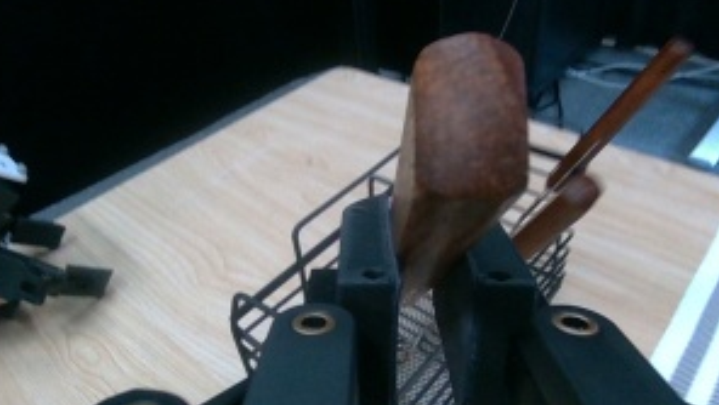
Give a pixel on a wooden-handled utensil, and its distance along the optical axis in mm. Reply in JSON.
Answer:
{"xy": [460, 146], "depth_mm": 60}

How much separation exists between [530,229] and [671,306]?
254mm

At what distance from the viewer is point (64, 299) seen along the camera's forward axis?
43.4 centimetres

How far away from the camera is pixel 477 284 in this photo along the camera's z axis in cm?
7.5

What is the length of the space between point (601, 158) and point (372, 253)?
50.0 cm

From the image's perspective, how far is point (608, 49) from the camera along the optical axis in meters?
2.102

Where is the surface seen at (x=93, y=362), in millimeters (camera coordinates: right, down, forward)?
(-193, 117, 379)

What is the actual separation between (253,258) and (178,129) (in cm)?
74.1

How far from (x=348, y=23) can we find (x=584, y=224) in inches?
47.67

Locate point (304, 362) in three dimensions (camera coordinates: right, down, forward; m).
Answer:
(-0.007, 0.020, 0.064)

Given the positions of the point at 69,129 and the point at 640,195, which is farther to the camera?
the point at 69,129

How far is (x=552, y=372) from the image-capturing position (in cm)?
6.4

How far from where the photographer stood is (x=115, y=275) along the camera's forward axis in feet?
1.477

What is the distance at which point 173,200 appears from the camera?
0.531 metres

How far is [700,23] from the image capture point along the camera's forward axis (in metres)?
1.850

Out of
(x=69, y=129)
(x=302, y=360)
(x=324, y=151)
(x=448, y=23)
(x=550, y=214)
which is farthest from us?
(x=448, y=23)

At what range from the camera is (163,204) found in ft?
1.722

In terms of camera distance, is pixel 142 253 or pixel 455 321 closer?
pixel 455 321
